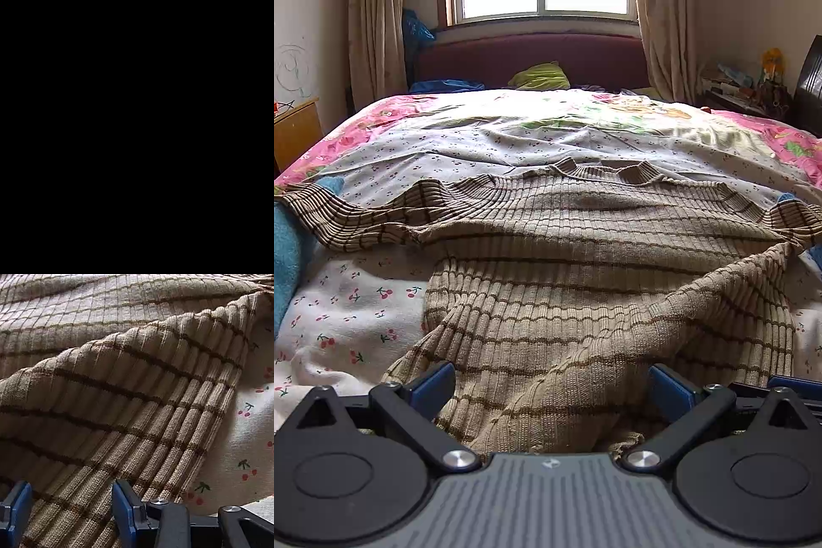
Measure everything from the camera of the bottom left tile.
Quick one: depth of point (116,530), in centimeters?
16.3cm.
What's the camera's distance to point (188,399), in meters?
0.205m.
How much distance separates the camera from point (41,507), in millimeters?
About 171mm from the camera.
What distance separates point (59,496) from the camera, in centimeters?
Approximately 17.4cm.
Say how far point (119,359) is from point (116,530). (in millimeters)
About 103mm.
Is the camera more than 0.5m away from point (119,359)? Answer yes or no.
No
